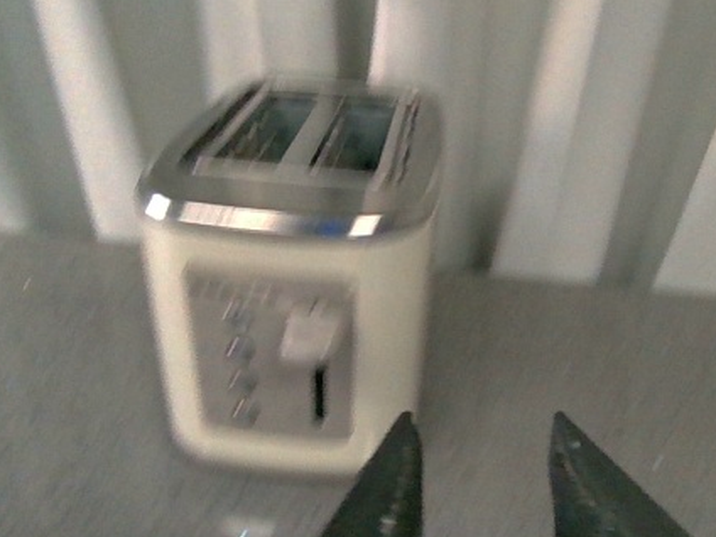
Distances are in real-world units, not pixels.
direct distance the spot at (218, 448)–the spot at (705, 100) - 458 mm.
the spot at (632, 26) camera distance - 493 mm.
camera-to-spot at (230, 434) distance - 380 mm.
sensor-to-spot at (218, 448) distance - 388 mm.
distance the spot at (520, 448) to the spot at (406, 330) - 154 mm.
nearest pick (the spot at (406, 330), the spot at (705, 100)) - The spot at (406, 330).
